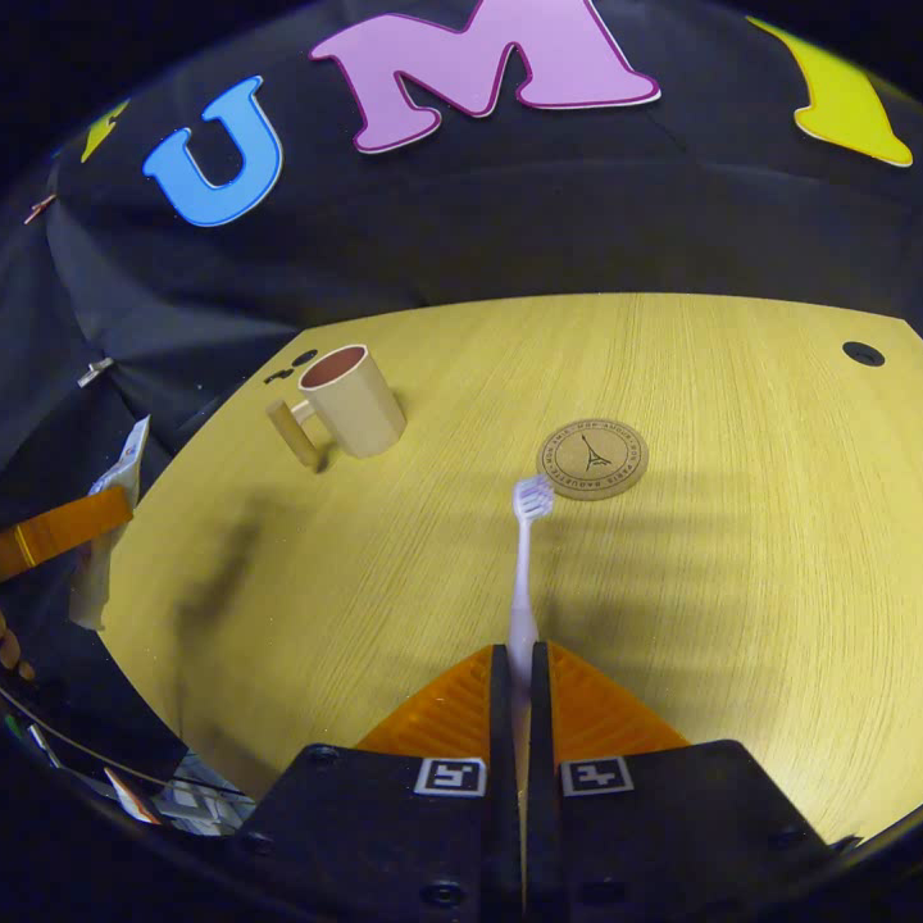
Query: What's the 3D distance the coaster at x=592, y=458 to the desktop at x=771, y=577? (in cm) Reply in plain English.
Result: Measured point to point, the coaster at x=592, y=458 and the desktop at x=771, y=577 are 18.1 cm apart.
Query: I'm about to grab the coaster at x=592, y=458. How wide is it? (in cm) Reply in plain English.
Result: To fit around the coaster at x=592, y=458, the fingers should spread 9.0 cm.
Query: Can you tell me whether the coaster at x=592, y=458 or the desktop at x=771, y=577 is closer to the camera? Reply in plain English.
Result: Of the two, the coaster at x=592, y=458 and the desktop at x=771, y=577, the one nearest the camera is the desktop.
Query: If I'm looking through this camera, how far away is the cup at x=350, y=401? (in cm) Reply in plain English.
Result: The cup at x=350, y=401 sits 36.1 cm from the camera.
